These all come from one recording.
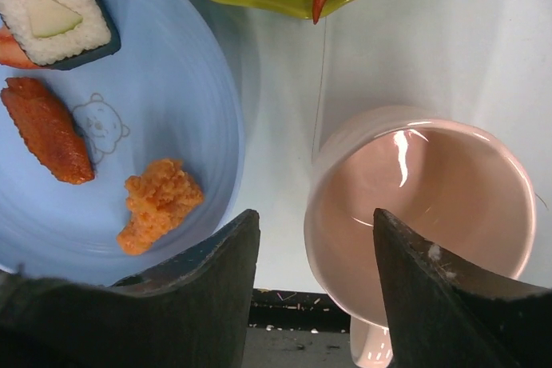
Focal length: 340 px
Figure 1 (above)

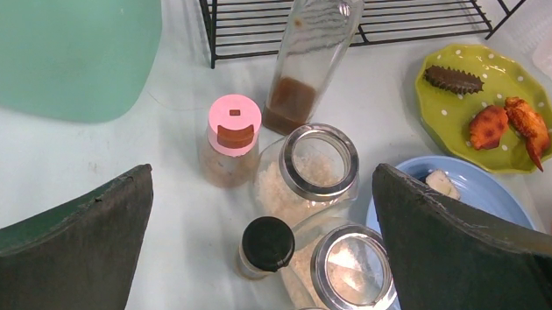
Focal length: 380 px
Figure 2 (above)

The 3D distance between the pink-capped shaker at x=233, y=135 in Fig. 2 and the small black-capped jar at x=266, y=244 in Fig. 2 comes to 94 mm.
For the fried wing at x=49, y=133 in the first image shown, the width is 31 mm.
